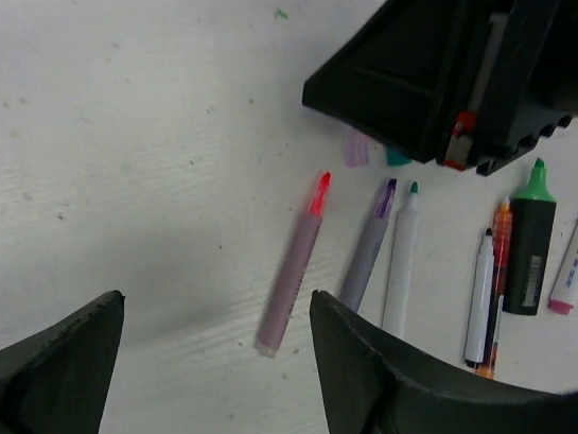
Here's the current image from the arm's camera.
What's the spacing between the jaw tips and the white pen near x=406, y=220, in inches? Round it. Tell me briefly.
Straight-line range from the fingertips to the white pen near x=406, y=220: 6 inches.
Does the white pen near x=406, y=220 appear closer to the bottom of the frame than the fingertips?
No.
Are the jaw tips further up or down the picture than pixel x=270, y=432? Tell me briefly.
The jaw tips are further up in the picture.
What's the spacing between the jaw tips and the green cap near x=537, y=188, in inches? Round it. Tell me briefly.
Straight-line range from the fingertips to the green cap near x=537, y=188: 9 inches.
